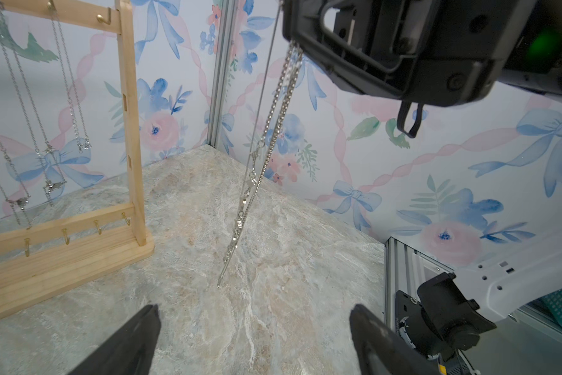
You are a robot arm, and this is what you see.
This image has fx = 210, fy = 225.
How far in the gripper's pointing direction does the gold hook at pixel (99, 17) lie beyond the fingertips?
22.3 cm
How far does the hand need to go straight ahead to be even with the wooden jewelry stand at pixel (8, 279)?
16.6 cm
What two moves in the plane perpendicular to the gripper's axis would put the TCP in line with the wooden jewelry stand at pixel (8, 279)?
37.2 cm left; 16.4 cm down
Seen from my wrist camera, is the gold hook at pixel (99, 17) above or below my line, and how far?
14.3 cm up
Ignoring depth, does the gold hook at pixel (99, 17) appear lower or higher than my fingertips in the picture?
higher
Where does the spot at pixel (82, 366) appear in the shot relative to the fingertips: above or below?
below
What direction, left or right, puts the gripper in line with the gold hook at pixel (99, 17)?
left
